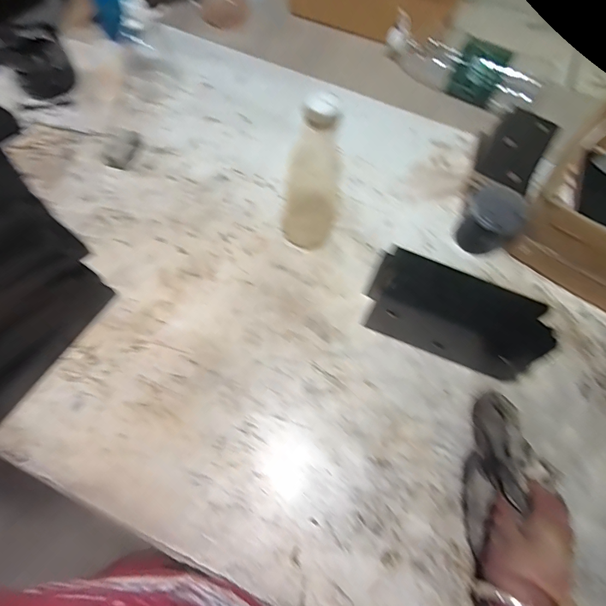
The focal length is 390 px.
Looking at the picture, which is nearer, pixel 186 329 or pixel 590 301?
pixel 186 329

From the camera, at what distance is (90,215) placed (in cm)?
61.5

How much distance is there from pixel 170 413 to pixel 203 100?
0.620 meters

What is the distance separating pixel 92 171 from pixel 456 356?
0.651 meters

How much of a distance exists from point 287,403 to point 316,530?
144 mm

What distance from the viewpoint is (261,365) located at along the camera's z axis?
20.19 inches

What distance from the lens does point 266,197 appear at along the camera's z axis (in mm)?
660

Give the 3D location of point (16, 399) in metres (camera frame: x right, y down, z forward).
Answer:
(-0.344, 0.116, 0.466)

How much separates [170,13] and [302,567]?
113.5 cm

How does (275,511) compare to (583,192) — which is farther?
(583,192)

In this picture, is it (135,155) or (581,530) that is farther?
(135,155)

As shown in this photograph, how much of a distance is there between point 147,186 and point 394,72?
0.604 m

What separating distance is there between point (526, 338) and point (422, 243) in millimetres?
226

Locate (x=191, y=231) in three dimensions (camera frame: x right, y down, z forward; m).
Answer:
(-0.178, -0.113, 0.617)

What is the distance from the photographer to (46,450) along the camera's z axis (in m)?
0.445

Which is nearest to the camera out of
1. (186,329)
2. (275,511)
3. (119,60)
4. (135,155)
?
(275,511)

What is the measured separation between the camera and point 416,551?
0.425 m

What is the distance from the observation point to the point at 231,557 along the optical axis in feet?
1.351

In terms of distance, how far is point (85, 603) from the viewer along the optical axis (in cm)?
23.0

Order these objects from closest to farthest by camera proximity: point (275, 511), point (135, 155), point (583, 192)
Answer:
1. point (275, 511)
2. point (583, 192)
3. point (135, 155)

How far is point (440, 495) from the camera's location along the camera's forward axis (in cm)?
45.8

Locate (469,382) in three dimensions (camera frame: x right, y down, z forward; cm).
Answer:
(22.5, 10.8, 52.5)

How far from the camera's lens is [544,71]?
872 millimetres
